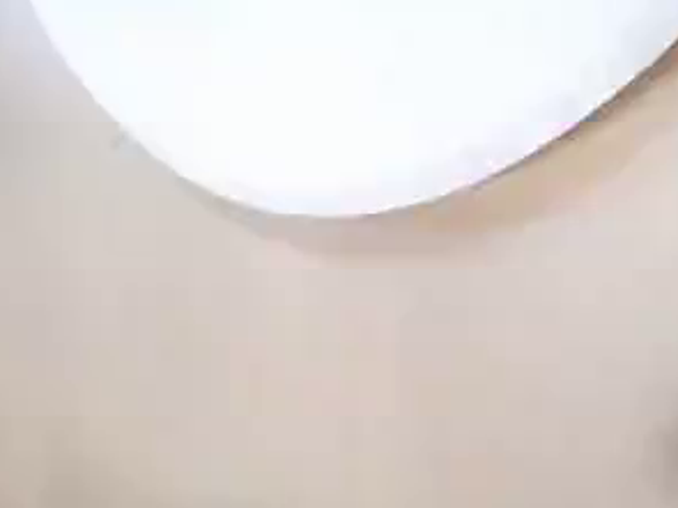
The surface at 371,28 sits 11.4 centimeters from the camera.
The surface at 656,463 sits 11.4 centimeters from the camera.
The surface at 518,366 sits 12.2 centimeters from the camera.
